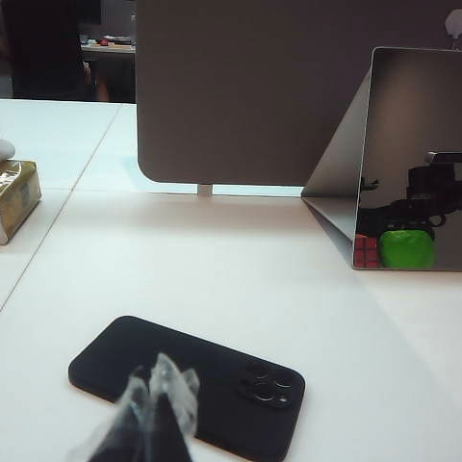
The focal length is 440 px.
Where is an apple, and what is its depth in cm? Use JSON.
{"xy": [406, 248], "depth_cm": 48.2}
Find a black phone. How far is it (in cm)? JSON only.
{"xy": [220, 406], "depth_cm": 29.3}
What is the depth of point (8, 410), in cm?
29.5
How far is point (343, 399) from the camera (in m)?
0.315
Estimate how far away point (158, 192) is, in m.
0.669
